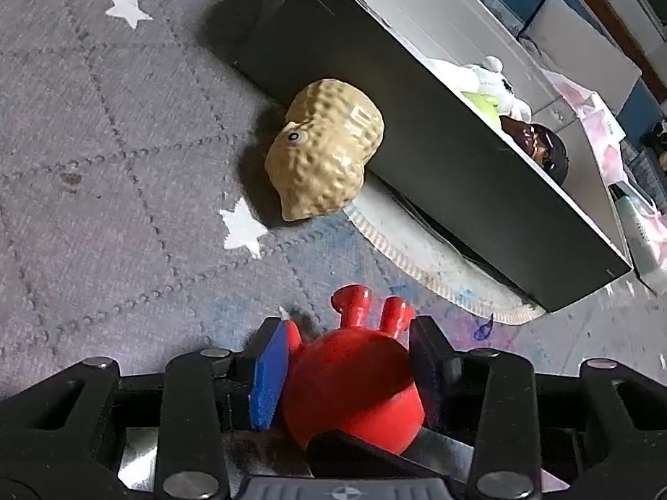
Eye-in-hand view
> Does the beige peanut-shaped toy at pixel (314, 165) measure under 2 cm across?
no
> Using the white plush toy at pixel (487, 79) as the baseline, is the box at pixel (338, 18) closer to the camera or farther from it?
closer
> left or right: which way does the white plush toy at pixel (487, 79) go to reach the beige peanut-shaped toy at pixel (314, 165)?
left
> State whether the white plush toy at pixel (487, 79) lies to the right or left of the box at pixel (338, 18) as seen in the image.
right
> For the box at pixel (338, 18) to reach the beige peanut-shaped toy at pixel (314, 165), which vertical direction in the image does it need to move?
down
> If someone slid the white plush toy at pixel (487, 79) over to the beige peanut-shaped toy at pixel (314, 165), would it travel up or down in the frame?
down
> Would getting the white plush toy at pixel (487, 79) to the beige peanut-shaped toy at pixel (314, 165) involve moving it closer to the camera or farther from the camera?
closer
